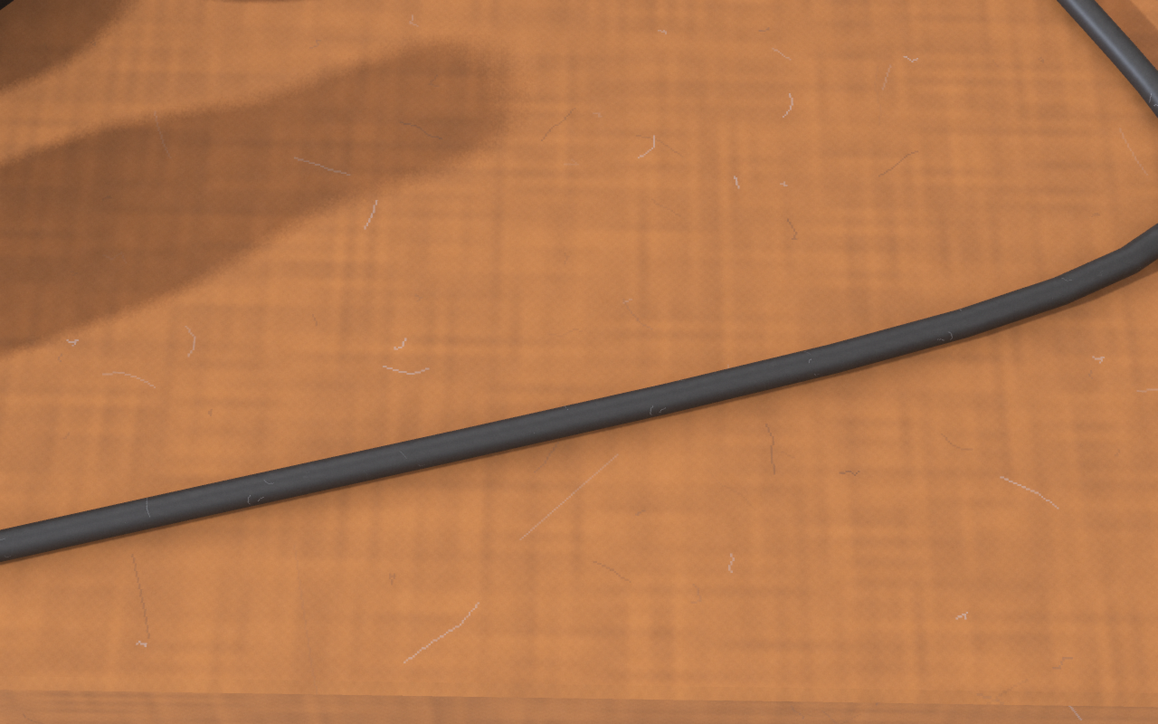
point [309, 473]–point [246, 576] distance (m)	0.023
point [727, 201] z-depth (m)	0.471
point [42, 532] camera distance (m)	0.423
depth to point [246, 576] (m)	0.426
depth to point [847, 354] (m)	0.446
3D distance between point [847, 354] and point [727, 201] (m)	0.047
